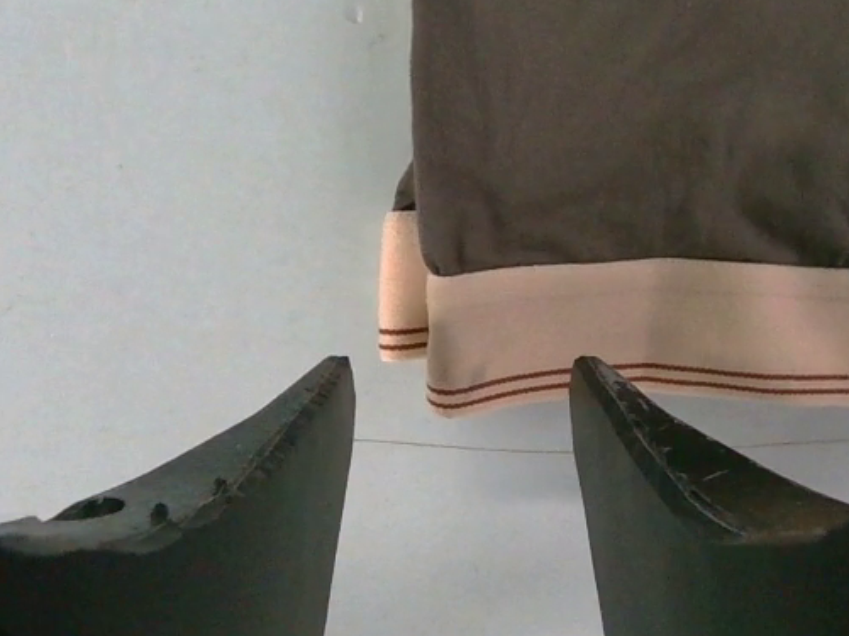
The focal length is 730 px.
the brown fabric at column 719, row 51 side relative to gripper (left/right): right
